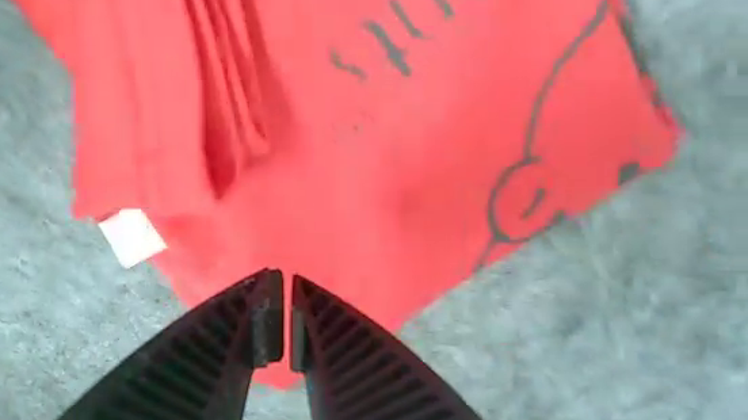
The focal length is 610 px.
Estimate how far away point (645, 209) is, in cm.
19.7
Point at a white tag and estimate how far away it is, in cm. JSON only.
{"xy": [132, 237], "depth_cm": 20.5}
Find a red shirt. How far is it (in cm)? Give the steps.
Pixel: (423, 133)
Endpoints: (73, 96), (659, 96)
Size in pixels = 659 - 73 = 586 px
Real size ~ 16.9 cm
Distance from the camera = focal length * real size / size in pixels = 610 * 16.9 / 586 = 17.6 cm
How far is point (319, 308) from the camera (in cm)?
12.1
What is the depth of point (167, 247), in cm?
20.7
